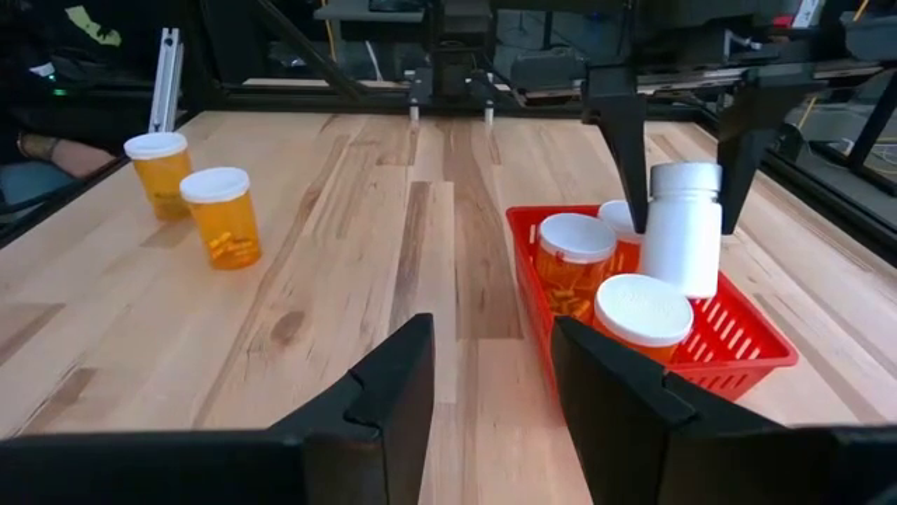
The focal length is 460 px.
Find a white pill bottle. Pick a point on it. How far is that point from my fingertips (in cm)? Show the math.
Where the fingertips would meet: pixel (500, 332), depth: about 10.9 cm
White pill bottle: pixel (686, 223), depth: about 22.9 cm
Ahead = object depth - fingertip depth = 22.9 - 10.9 = 12.0 cm
Right of the fingertips: about 10.5 cm
Down from the fingertips: about -3.4 cm
Straight-line distance = sqrt(ahead^2 + right^2 + down^2) = sqrt(12.0^2 + 10.5^2 + (-3.4)^2) = 16.3 cm
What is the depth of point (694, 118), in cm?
67.7
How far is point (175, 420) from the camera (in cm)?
23.6
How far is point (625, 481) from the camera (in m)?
0.070
